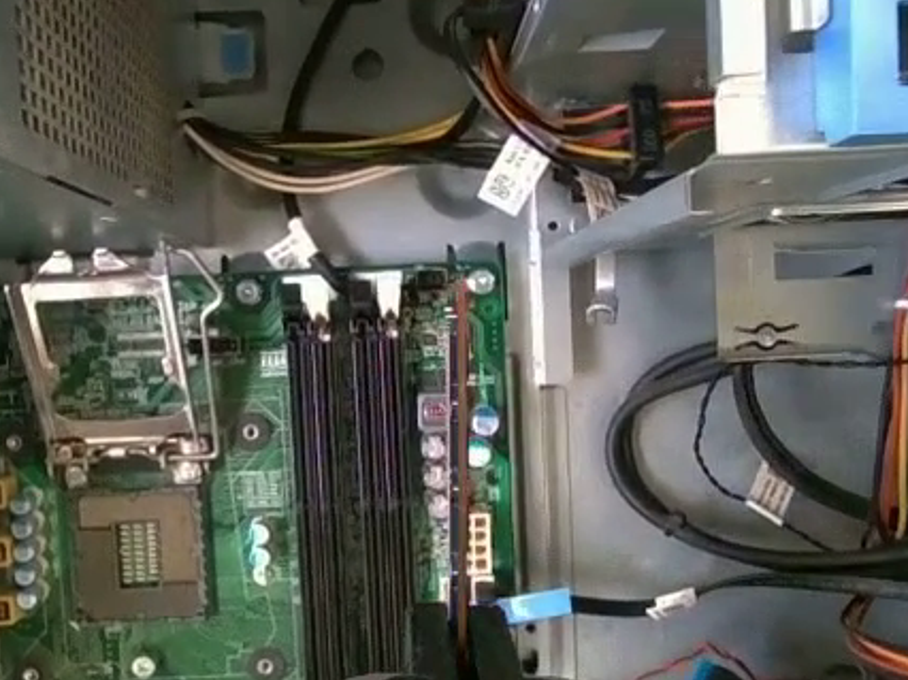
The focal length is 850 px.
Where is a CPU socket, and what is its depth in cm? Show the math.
Pixel: (133, 553)
Edge pixels: (136, 494), (140, 619)
Apparent span = sqrt((140 - 136)^2 + (619 - 494)^2) = 125 px
Real span ≈ 4.0 cm
Depth = focal length * real span / apparent span = 850 * 4.0 / 125 = 27.2 cm
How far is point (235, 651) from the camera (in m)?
0.268
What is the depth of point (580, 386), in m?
0.279
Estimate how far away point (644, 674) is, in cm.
28.2
